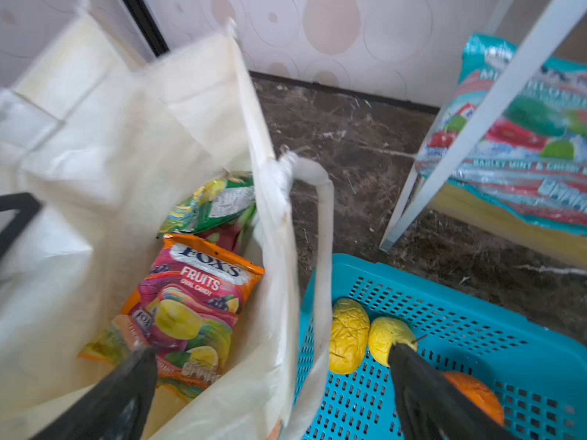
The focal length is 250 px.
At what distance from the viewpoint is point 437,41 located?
414mm

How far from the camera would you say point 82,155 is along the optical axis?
0.217 metres

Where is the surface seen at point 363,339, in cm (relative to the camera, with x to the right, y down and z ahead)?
(8.2, 13.4, 30.4)

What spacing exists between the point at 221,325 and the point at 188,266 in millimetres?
70

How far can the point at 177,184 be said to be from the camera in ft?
1.012

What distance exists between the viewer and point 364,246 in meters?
0.395

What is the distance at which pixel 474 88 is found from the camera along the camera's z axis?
239 millimetres

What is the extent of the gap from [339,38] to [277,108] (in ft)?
0.525

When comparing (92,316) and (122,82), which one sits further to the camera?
(92,316)

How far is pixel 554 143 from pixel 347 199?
9.57 inches

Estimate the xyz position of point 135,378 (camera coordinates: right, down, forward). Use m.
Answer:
(-0.052, 0.049, 0.077)

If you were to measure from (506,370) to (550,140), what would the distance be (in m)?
0.239

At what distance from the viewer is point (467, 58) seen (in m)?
0.263

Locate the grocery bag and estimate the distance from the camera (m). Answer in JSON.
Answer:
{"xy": [81, 160], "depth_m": 0.218}

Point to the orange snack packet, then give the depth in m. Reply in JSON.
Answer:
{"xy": [195, 301], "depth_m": 0.253}

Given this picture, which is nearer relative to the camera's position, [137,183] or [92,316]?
[92,316]

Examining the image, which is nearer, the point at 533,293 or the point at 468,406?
the point at 468,406

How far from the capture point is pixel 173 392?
0.709 ft

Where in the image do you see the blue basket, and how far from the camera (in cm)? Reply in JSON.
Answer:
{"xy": [492, 316], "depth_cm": 25.3}

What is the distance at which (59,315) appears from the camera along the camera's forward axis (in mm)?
193
